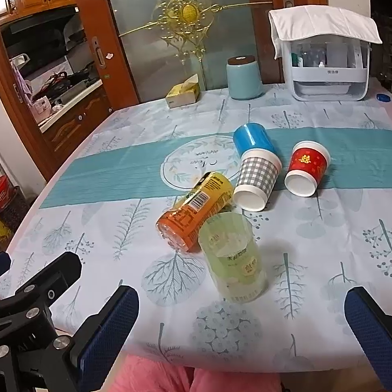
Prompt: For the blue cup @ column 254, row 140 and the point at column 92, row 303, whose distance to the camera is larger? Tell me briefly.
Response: The more distant is the blue cup @ column 254, row 140.

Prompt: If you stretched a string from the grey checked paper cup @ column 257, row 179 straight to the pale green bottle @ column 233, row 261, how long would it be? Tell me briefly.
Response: About 0.193m, straight-line.

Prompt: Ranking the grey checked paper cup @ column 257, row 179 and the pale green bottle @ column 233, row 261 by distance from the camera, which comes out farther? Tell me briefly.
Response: The grey checked paper cup is further.

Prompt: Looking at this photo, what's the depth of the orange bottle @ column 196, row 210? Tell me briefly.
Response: That's 0.396m.

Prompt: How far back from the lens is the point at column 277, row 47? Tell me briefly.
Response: Approximately 0.747m.

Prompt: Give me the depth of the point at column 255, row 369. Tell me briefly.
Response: The depth is 0.254m.

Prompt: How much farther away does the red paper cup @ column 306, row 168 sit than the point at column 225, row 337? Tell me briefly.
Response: 0.111m behind.

